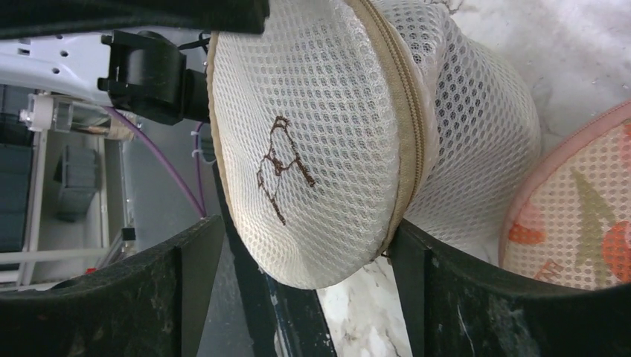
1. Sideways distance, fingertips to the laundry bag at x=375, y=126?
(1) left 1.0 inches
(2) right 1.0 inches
2
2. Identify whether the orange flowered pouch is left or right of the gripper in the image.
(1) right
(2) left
1
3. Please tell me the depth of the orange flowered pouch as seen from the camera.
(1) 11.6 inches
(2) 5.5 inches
2
